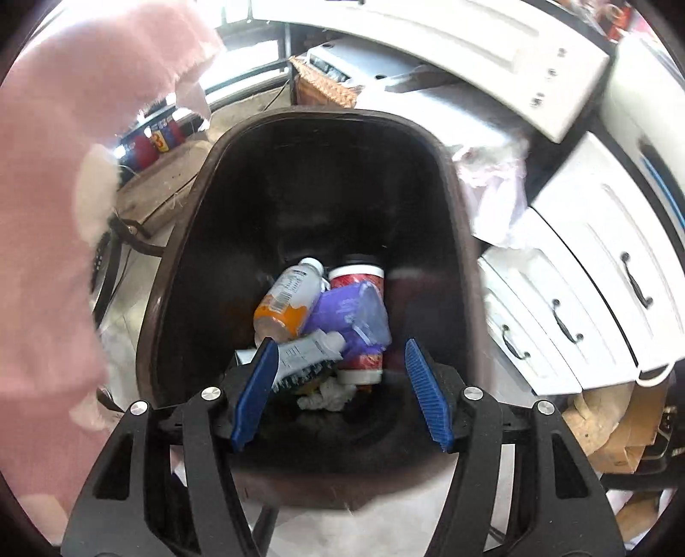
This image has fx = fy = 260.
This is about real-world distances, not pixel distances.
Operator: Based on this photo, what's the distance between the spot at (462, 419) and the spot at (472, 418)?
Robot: approximately 0.3cm
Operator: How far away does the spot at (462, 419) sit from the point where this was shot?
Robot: approximately 6.6cm
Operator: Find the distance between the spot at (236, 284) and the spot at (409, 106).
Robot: approximately 40.2cm
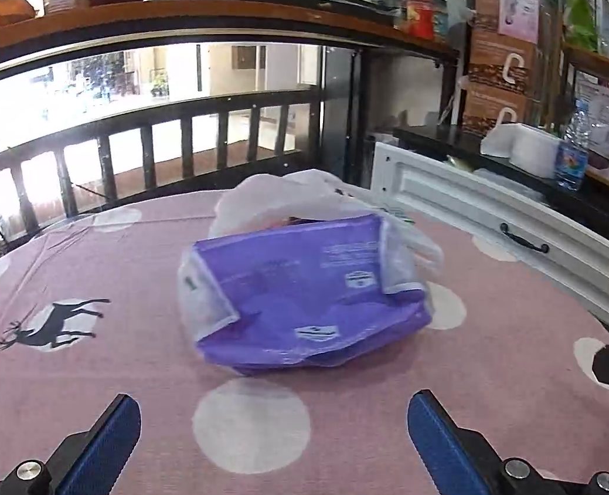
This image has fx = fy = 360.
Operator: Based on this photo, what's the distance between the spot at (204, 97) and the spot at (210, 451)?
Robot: approximately 116.0cm
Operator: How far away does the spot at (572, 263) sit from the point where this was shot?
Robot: approximately 54.8cm
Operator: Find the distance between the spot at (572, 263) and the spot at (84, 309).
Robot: approximately 75.9cm
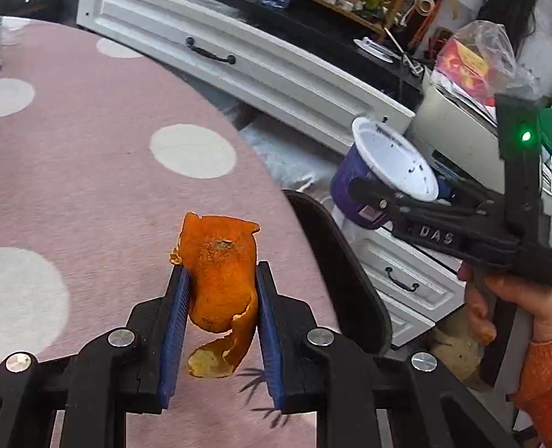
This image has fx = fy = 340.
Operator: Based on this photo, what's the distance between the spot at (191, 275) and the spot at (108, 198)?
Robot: approximately 12.4cm
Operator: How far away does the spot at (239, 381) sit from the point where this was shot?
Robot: approximately 16.8cm
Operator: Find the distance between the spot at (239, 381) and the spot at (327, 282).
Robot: approximately 39.8cm
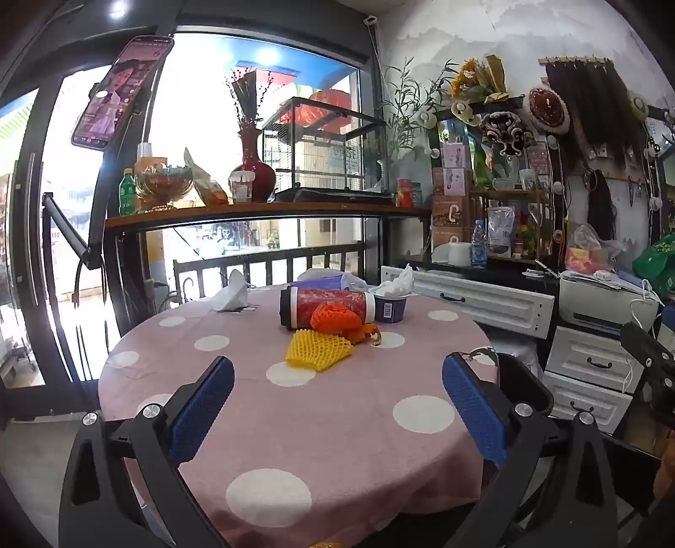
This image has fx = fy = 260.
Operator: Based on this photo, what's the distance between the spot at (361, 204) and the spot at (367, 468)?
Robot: approximately 106.1cm
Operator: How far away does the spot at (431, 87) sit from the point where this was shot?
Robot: approximately 114.2cm
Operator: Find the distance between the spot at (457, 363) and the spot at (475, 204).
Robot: approximately 128.3cm
